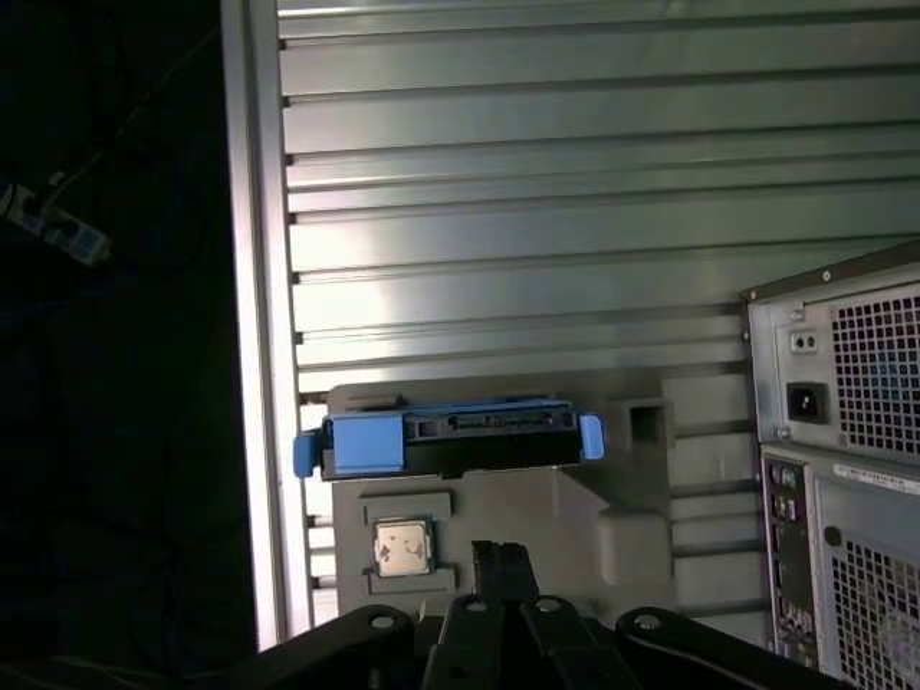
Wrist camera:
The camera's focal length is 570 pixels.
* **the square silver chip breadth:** 3.4cm.
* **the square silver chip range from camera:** 34.9cm.
